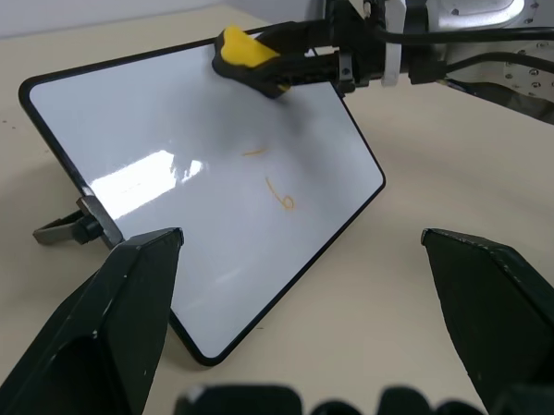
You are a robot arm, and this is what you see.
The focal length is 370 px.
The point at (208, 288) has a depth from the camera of 9.2 inches.
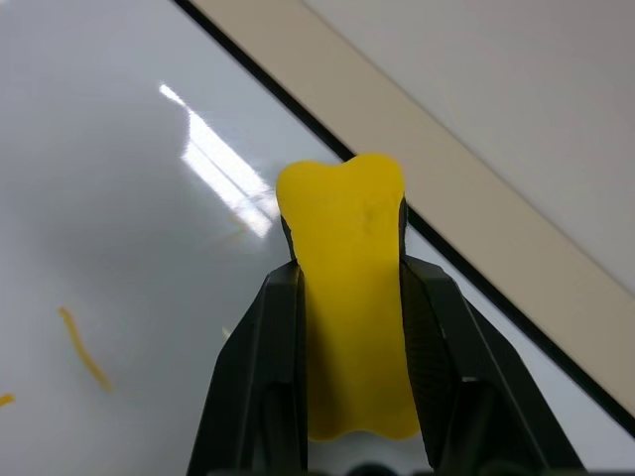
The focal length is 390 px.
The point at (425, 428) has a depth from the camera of 2.9 inches.
